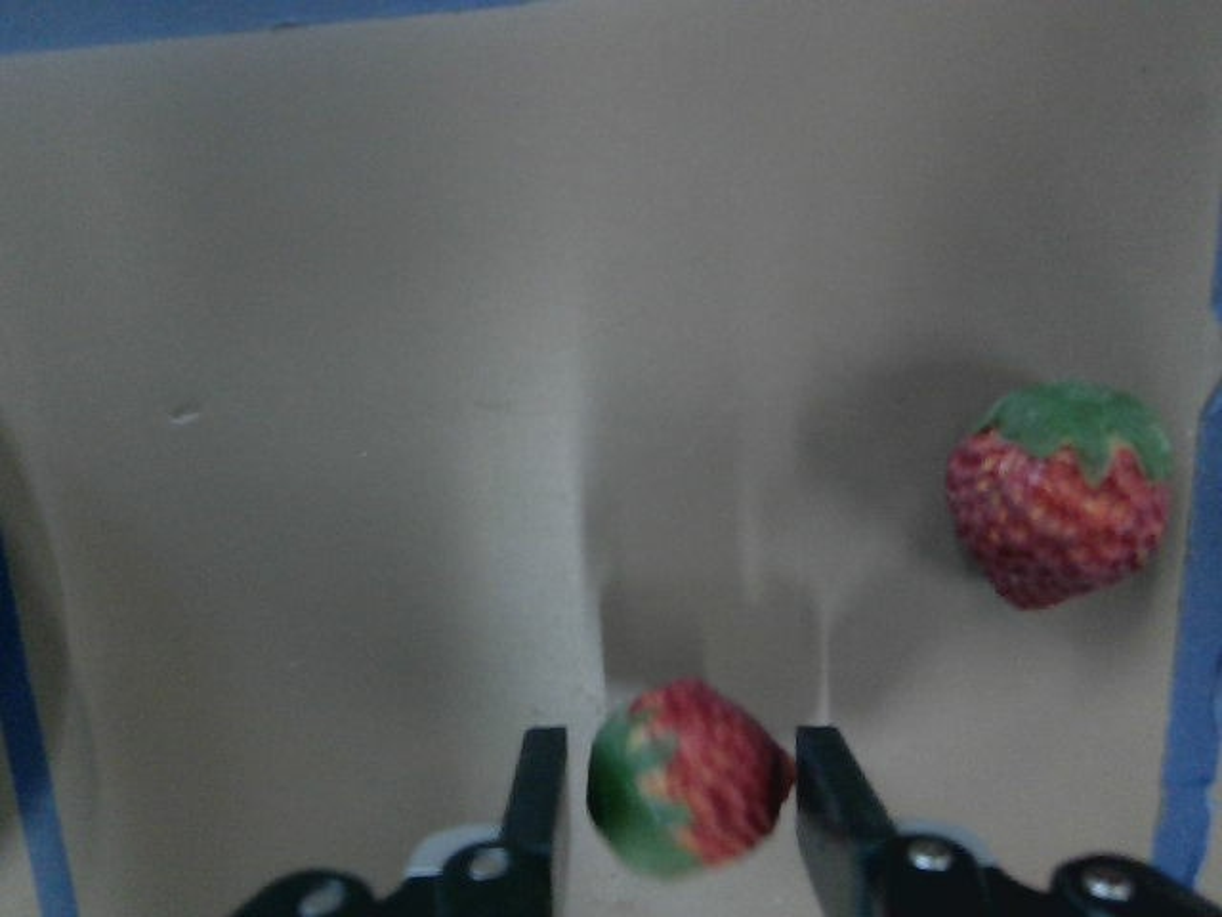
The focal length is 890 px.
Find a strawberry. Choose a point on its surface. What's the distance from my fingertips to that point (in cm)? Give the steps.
Where the fingertips would meet: at (681, 781), depth: about 16.0 cm
Strawberry: at (1058, 495), depth: about 12.6 cm
Ahead = object depth - fingertip depth = 12.6 - 16.0 = -3.4 cm
Right of the fingertips: about 5.1 cm
Down from the fingertips: about -5.3 cm
Total distance = sqrt(ahead^2 + right^2 + down^2) = sqrt((-3.4)^2 + 5.1^2 + (-5.3)^2) = 8.1 cm
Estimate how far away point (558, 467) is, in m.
0.162
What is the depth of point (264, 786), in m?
0.185
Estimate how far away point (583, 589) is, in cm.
16.7
